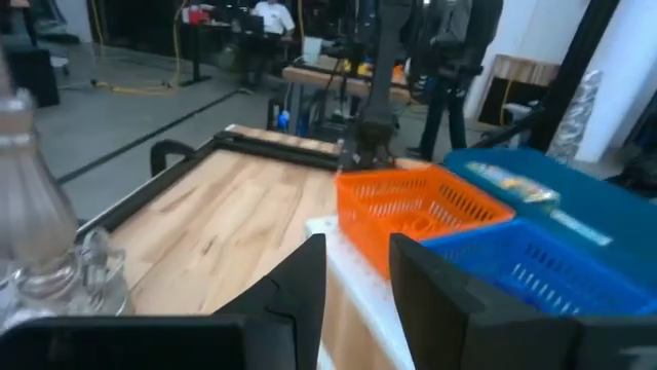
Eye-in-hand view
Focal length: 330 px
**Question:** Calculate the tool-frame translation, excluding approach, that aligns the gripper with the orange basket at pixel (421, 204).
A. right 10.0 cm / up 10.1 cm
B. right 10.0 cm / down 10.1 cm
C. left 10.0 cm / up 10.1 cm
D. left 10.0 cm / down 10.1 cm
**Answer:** B

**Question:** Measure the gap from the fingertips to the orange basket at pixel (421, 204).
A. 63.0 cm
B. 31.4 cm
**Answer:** B

